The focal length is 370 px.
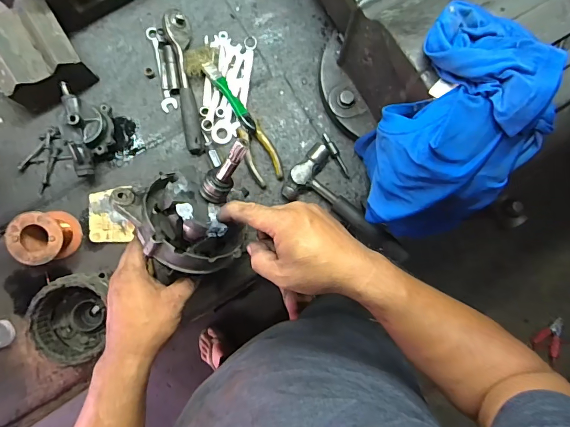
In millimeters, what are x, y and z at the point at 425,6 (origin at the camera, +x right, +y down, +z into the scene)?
(171, -251, 442)

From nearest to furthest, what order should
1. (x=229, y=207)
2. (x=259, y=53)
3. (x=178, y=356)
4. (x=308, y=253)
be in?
(x=308, y=253) < (x=229, y=207) < (x=259, y=53) < (x=178, y=356)

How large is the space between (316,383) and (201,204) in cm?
22.5

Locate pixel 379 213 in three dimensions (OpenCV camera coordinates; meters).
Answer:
(0.130, 0.000, 0.501)

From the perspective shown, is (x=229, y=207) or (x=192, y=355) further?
(x=192, y=355)

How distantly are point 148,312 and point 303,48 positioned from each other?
1.734 feet

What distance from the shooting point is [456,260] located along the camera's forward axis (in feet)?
5.578

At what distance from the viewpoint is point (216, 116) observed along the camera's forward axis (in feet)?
2.146

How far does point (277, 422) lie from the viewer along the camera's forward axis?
0.325 m

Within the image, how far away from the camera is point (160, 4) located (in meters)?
0.679

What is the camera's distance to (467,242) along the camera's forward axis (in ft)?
5.432

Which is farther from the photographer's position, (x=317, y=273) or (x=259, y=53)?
(x=259, y=53)

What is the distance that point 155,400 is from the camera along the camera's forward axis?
1420mm

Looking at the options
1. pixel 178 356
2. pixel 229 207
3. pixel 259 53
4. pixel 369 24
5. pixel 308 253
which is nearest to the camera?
pixel 308 253

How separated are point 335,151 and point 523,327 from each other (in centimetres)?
145.9

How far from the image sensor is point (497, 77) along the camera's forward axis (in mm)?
346

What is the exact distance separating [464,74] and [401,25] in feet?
0.383

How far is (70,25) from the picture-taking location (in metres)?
0.658

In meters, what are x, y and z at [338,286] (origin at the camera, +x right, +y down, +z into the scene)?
(0.053, 0.073, 0.364)

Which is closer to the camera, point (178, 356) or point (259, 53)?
point (259, 53)

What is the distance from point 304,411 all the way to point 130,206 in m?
0.284

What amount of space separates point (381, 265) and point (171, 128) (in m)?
0.461

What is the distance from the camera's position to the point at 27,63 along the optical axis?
579mm
